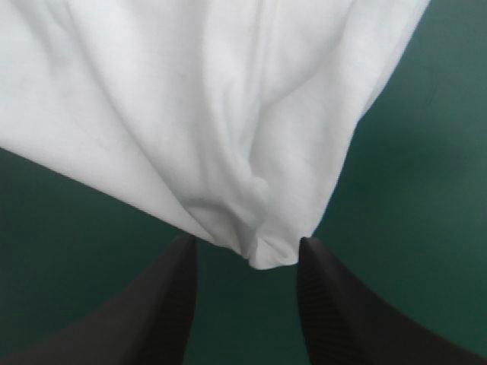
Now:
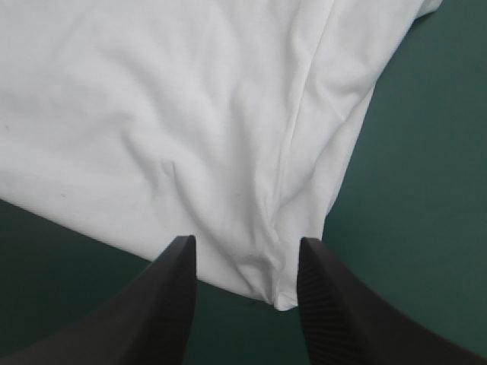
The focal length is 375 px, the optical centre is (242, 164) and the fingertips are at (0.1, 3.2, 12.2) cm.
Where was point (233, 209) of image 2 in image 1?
[174, 106]
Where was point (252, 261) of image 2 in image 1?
[207, 204]
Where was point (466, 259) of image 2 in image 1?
out of view
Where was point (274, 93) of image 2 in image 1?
out of view
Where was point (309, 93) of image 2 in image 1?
out of view
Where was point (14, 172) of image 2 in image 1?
out of view
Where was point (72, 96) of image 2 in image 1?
out of view
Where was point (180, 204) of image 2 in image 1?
[95, 86]
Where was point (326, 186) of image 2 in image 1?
[368, 62]
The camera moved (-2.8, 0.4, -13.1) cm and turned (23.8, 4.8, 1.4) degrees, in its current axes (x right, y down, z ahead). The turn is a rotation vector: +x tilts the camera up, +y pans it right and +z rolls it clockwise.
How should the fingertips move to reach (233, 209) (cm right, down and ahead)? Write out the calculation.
Same point in image 1: (174, 106)
Lens distortion: small
Corrected for the turn = (174, 106) rotated by (-23.8, -4.8, -1.4) degrees = (139, 267)
Parallax in x = 139 - 233 = -94 px
Pixels from centre = 139 - 242 = -103 px
Depth = (focal length · move right - pixels from centre · move ahead) / parallax = (375 · (-2.8) - (-103) · (-13.1)) / (-94) = (-1050 - 1349.3) / (-94) = -2399.3 / (-94) = 25.5 cm
Right of the camera = (x - centre x) · depth / focal length = (233 - 242) · 25.5 / 375 = -0.6 cm
Down from the camera = (y - centre y) · depth / focal length = (209 - 164) · 25.5 / 375 = 3.1 cm
Offset = (right, down, depth) - fingertips = (-0.6, 3.1, 25.5) - (0.1, 3.2, 12.2) = (-0.7, -0.1, 13.3) cm
Would the fingertips close on that exact spot? no
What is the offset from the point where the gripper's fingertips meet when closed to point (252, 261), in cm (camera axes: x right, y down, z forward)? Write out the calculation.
Same point in image 1: (207, 204)
Lens distortion: small
Corrected for the turn = (207, 204) rotated by (-23.8, -4.8, -1.4) degrees = (170, 383)
Parallax in y = 383 - 261 = 122 px
Pixels from centre = 383 - 164 = 219 px
Depth = (focal length · move down - pixels from centre · move ahead) / parallax = (375 · 0.4 - 219 · (-13.1)) / 122 = (150 - (-2868.9)) / 122 = 3018.9 / 122 = 24.7 cm
Right of the camera = (x - centre x) · depth / focal length = (252 - 242) · 24.7 / 375 = 0.7 cm
Down from the camera = (y - centre y) · depth / focal length = (261 - 164) · 24.7 / 375 = 6.4 cm
Offset = (right, down, depth) - fingertips = (0.7, 6.4, 24.7) - (0.1, 3.2, 12.2) = (0.6, 3.2, 12.5) cm
Would the fingertips close on that exact spot? no
